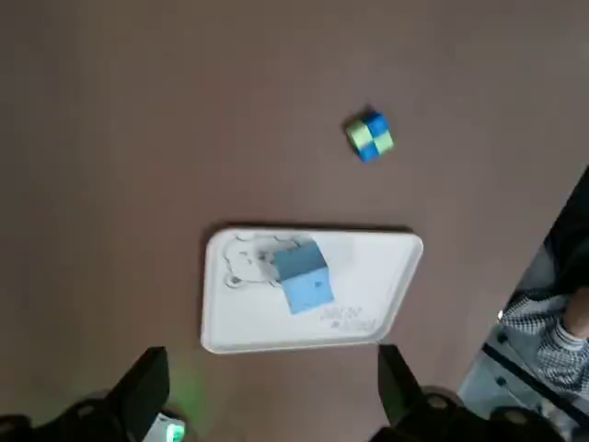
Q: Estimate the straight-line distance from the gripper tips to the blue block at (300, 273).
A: approx 0.284 metres
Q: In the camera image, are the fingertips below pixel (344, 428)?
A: no
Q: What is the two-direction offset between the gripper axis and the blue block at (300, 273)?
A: 0.013 metres right, 0.041 metres down
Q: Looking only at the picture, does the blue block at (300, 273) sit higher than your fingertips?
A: yes
